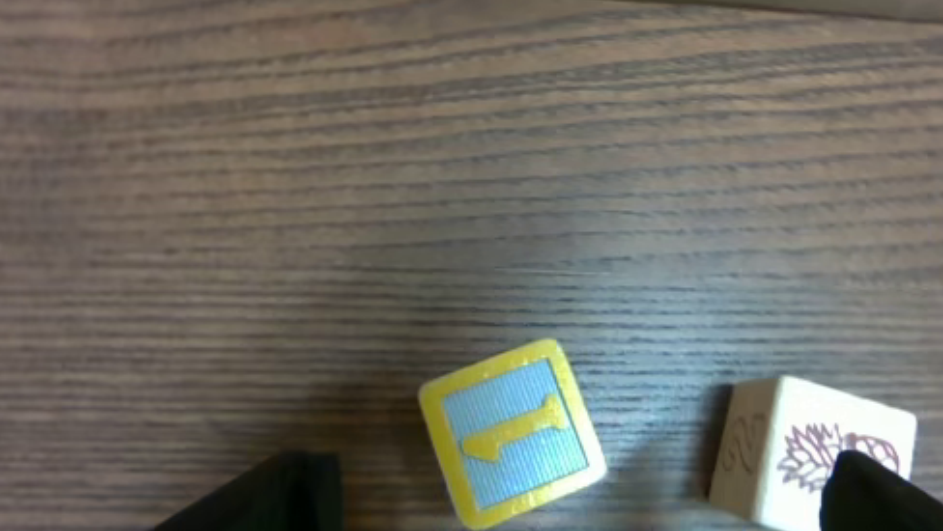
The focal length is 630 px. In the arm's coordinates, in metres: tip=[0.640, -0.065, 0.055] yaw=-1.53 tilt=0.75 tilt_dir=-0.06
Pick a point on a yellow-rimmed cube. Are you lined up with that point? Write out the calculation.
Yellow-rimmed cube: pixel (520, 454)
Going straight down, the gripper lands at: (540, 478)
Offset right in the picture ≈ -0.004 m
Offset up in the picture ≈ 0.005 m
Picture right, in the arm's axes = (cos(yaw), sin(yaw)) = (cos(-1.53), sin(-1.53)) = (0.041, -0.999)
Picture up, in the arm's axes = (-sin(yaw), cos(yaw)) = (0.999, 0.041)
Move = offset right * picture right + offset up * picture up = -0.004 * (0.041, -0.999) + 0.005 * (0.999, 0.041) = (0.005, 0.004) m
New position = tip + move = (0.640, -0.065) + (0.005, 0.004) = (0.645, -0.061) m
Length of the move = sqrt(0.005^2 + 0.004^2) = 0.006 m
Lined up (within 0.02 m)? 0.006 < 0.02, so yes
